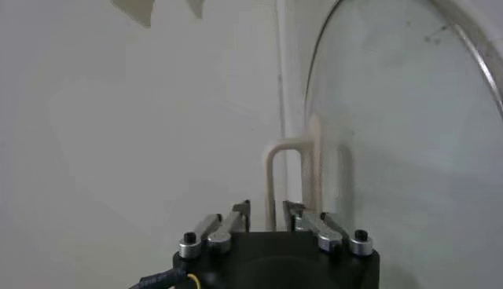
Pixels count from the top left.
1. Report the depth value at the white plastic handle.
19.8 centimetres.
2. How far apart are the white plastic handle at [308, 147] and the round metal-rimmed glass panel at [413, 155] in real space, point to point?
8.0 centimetres.
